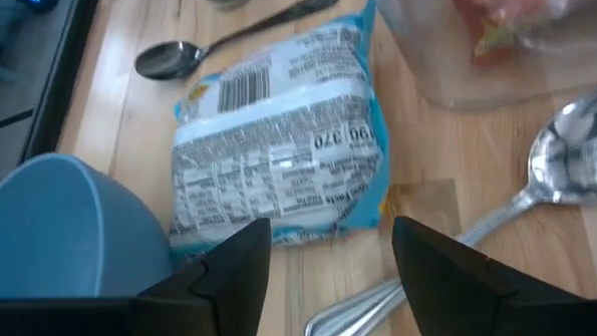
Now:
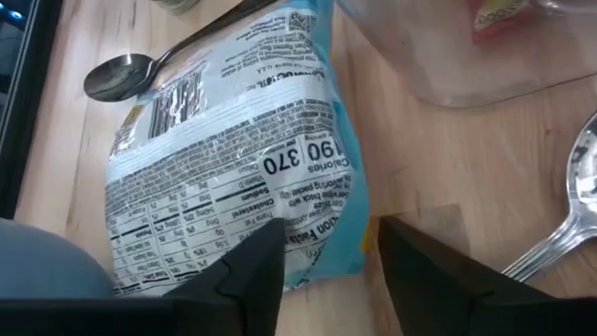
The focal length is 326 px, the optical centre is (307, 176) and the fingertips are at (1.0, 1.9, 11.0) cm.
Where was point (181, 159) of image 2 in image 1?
[247, 129]
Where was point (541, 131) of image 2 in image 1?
[514, 130]
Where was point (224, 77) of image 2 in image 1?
[288, 72]
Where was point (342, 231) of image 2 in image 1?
[368, 196]
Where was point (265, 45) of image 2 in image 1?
[321, 51]
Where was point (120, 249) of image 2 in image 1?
[184, 196]
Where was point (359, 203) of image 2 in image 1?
[383, 176]
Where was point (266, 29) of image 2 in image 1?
[321, 38]
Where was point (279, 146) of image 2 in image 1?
[327, 128]
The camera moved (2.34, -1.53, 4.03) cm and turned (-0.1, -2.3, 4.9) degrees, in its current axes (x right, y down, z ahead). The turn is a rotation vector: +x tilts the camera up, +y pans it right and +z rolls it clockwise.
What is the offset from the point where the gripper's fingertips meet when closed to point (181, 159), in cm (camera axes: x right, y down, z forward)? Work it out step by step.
In image 1: (247, 129)
Lens distortion: small
Without the rotation = (247, 129) rotated by (0.1, 2.3, -4.9) degrees = (257, 133)
Parallax in x = 257 - 181 = 76 px
Pixels from centre = 257 - 307 = -50 px
Depth = (focal length × move right - pixels from centre × move ahead) / parallax = (326 × 2.34 - (-50) × 4.03) / 76 = (762.84 - (-201.5)) / 76 = 964.34 / 76 = 12.7 cm
Right of the camera = (x - centre x) × depth / focal length = (181 - 307) × 12.7 / 326 = -4.9 cm
Down from the camera = (y - centre y) × depth / focal length = (159 - 176) × 12.7 / 326 = -0.7 cm
From the fingertips = (right, down, depth) - fingertips = (-4.9, -0.7, 12.7) - (1.0, 1.9, 11.0) = (-5.9, -2.6, 1.7) cm
Between the fingers? no
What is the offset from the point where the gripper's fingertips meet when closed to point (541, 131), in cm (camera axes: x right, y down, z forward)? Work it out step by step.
In image 1: (514, 130)
Lens distortion: small
Without the rotation = (514, 130) rotated by (0.1, 2.3, -4.9) degrees = (528, 110)
Parallax in y = 110 - 131 = -21 px
Pixels from centre = 110 - 176 = -66 px
Depth = (focal length × move down - pixels from centre × move ahead) / parallax = (326 × (-1.53) - (-66) × 4.03) / (-21) = (-498.78 - (-265.98)) / (-21) = -232.8 / (-21) = 11.1 cm
Right of the camera = (x - centre x) × depth / focal length = (541 - 307) × 11.1 / 326 = 8.0 cm
Down from the camera = (y - centre y) × depth / focal length = (131 - 176) × 11.1 / 326 = -1.5 cm
From the fingertips = (right, down, depth) - fingertips = (8.0, -1.5, 11.1) - (1.0, 1.9, 11.0) = (7.0, -3.4, 0.1) cm
Between the fingers? no
